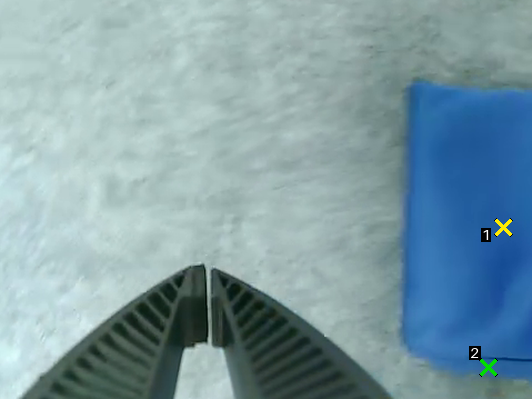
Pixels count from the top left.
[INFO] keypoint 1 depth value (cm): 27.9
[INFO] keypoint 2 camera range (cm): 27.7
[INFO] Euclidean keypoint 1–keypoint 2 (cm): 7.5
